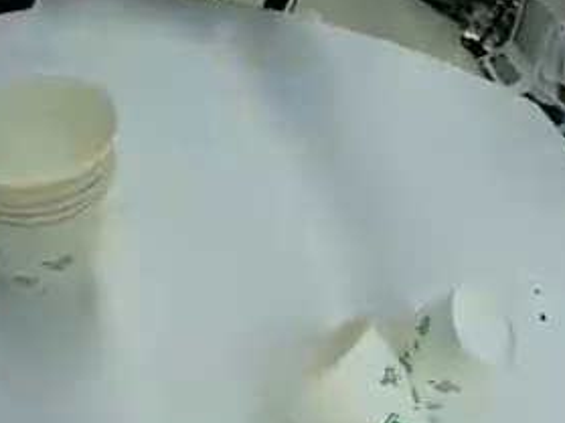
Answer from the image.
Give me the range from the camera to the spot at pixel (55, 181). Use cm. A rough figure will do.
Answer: about 14 cm
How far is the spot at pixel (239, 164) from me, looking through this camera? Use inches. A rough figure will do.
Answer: about 13 in
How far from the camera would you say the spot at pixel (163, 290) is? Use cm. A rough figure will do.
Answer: about 24 cm
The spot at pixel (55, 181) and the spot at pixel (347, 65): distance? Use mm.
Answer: about 484 mm
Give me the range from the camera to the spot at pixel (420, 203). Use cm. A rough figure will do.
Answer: about 41 cm
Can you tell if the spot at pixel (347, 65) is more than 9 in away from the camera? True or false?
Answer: true
